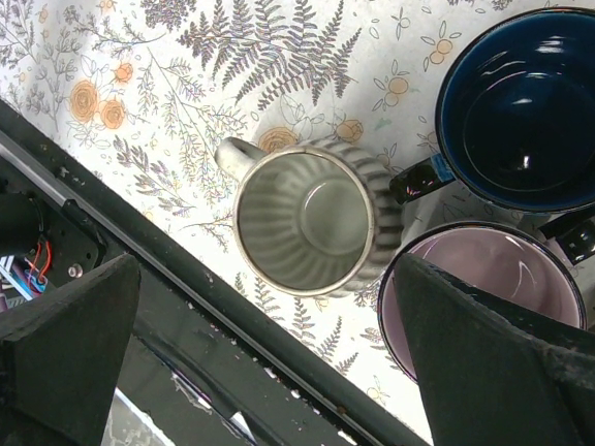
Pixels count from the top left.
With the camera held level facing south, which way from centre lies the blue cup, west or east?

West

Which side of the frame, right or left, would you cut away to lose the ribbed grey mug while keeping the blue cup?

Left

